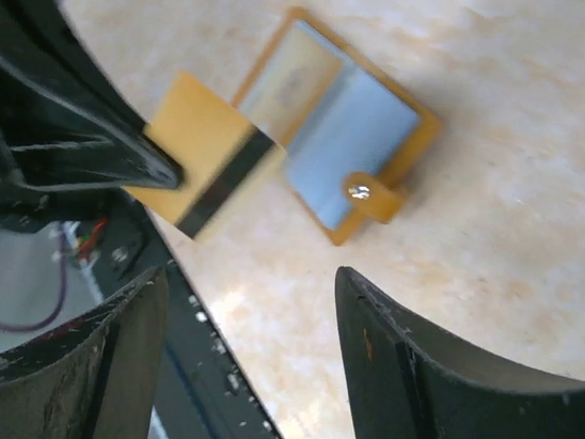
Q1. Guess how far the spot at (284, 143) is from the lens.
[A] 349 millimeters
[B] 610 millimeters
A1. A

Q2. If I'm looking through this camera, how far away is the spot at (277, 406)?
[A] 1363 millimeters
[B] 706 millimeters
[C] 366 millimeters
[D] 2632 millimeters
A2. C

Q3. How far are the spot at (284, 143) and the spot at (100, 64) from each other?
[A] 561 millimeters
[B] 1068 millimeters
[C] 295 millimeters
[D] 155 millimeters
A3. C

Q4. Measure the straight-line distance from the spot at (277, 406) to the spot at (508, 75).
[A] 284 millimeters
[B] 148 millimeters
A4. A

Q5. Now find how far the spot at (274, 67) is from the spot at (524, 336).
[A] 254 millimeters
[B] 1905 millimeters
[C] 973 millimeters
[D] 497 millimeters
A5. A

Q6. Tell me the distance from the viewpoint to the spot at (100, 64).
[A] 324 millimeters
[B] 204 millimeters
[C] 513 millimeters
A6. C

Q7. Checking: how far is the spot at (274, 67) from my camera right now?
[A] 363 millimeters
[B] 180 millimeters
A7. A

